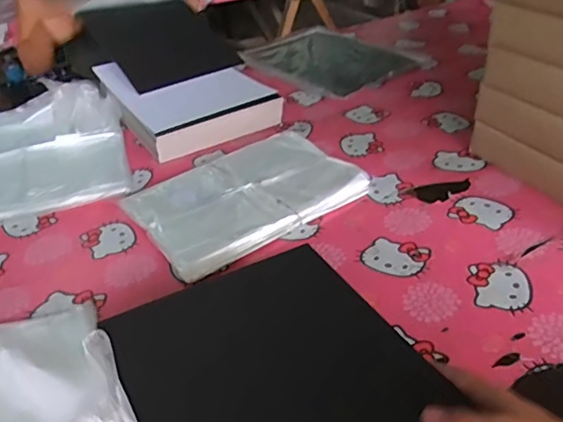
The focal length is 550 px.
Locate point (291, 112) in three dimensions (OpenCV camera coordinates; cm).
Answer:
(2.0, -20.4, 113.5)

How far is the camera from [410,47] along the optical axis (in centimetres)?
137.7

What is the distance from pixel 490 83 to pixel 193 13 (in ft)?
2.713

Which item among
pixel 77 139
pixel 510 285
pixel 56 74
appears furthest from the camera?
pixel 56 74

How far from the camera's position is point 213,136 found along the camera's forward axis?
3.390 feet

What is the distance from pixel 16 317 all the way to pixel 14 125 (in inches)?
23.17

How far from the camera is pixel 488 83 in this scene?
0.862 m

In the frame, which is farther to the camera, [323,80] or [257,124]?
[323,80]

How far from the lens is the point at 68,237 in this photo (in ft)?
2.677

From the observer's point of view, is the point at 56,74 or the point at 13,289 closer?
the point at 13,289

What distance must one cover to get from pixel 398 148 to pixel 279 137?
21.0 cm

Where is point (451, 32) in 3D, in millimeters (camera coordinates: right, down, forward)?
(463, -487, 1494)

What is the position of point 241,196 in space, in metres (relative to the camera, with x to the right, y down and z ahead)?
(-0.061, -0.022, 0.833)

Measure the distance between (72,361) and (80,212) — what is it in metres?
0.335

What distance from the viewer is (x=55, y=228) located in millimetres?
838

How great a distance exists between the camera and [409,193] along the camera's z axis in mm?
854

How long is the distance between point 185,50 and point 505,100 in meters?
0.899

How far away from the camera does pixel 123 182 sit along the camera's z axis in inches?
36.31

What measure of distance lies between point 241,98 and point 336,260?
46.9cm

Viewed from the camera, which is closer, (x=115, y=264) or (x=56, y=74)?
(x=115, y=264)

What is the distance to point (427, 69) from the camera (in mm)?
1295

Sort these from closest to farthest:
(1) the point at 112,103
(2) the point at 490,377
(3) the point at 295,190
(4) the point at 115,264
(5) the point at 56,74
(2) the point at 490,377 → (4) the point at 115,264 → (3) the point at 295,190 → (1) the point at 112,103 → (5) the point at 56,74

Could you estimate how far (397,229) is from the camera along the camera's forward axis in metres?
0.771
